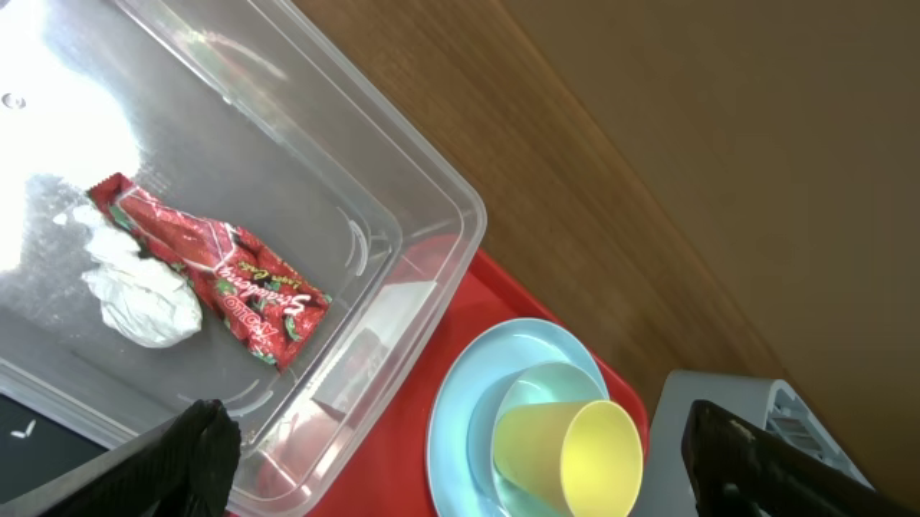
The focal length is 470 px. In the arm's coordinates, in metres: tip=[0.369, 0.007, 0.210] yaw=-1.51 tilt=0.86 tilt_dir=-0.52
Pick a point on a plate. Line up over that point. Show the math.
Plate: pixel (522, 343)
Where the gripper would land: (257, 386)
Error right in the image ≈ 0.199 m
Error up in the image ≈ 0.034 m
Image right, in the arm's axes = (cos(yaw), sin(yaw)) = (cos(-1.51), sin(-1.51)) = (0.061, -0.998)
Image up, in the arm's axes = (-sin(yaw), cos(yaw)) = (0.998, 0.061)
Move = error right × image right + error up × image up = 0.199 × (0.061, -0.998) + 0.034 × (0.998, 0.061) = (0.046, -0.197) m
New position = tip + move = (0.369, 0.007) + (0.046, -0.197) = (0.415, -0.190) m
Length of the move = √(0.046² + (-0.197)²) = 0.202 m
Lined up before moving (within 0.02 m)? 0.202 ≥ 0.02, so no
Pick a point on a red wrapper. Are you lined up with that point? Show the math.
Red wrapper: pixel (269, 306)
Where the gripper would land: (257, 386)
Error right in the image ≈ 0.000 m
Error up in the image ≈ 0.046 m
Image right, in the arm's axes = (cos(yaw), sin(yaw)) = (cos(-1.51), sin(-1.51)) = (0.061, -0.998)
Image up, in the arm's axes = (-sin(yaw), cos(yaw)) = (0.998, 0.061)
Move = error right × image right + error up × image up = 0.000 × (0.061, -0.998) + 0.046 × (0.998, 0.061) = (0.046, 0.003) m
New position = tip + move = (0.369, 0.007) + (0.046, 0.003) = (0.415, 0.010) m
Length of the move = √(0.046² + 0.003²) = 0.046 m
Lined up (within 0.02 m)? 0.046 ≥ 0.02, so no
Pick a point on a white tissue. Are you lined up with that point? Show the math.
White tissue: pixel (151, 309)
Where the gripper would land: (257, 386)
Error right in the image ≈ -0.059 m
Error up in the image ≈ 0.038 m
Image right, in the arm's axes = (cos(yaw), sin(yaw)) = (cos(-1.51), sin(-1.51)) = (0.061, -0.998)
Image up, in the arm's axes = (-sin(yaw), cos(yaw)) = (0.998, 0.061)
Move = error right × image right + error up × image up = -0.059 × (0.061, -0.998) + 0.038 × (0.998, 0.061) = (0.034, 0.061) m
New position = tip + move = (0.369, 0.007) + (0.034, 0.061) = (0.403, 0.068) m
Length of the move = √(0.034² + 0.061²) = 0.070 m
Lined up (within 0.02 m)? 0.070 ≥ 0.02, so no
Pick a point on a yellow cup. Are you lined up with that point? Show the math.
Yellow cup: pixel (567, 443)
Where the gripper would land: (257, 386)
Error right in the image ≈ 0.159 m
Error up in the image ≈ -0.030 m
Image right, in the arm's axes = (cos(yaw), sin(yaw)) = (cos(-1.51), sin(-1.51)) = (0.061, -0.998)
Image up, in the arm's axes = (-sin(yaw), cos(yaw)) = (0.998, 0.061)
Move = error right × image right + error up × image up = 0.159 × (0.061, -0.998) + (-0.030) × (0.998, 0.061) = (-0.020, -0.161) m
New position = tip + move = (0.369, 0.007) + (-0.020, -0.161) = (0.349, -0.154) m
Length of the move = √((-0.020)² + (-0.161)²) = 0.162 m
Lined up (within 0.02 m)? 0.162 ≥ 0.02, so no
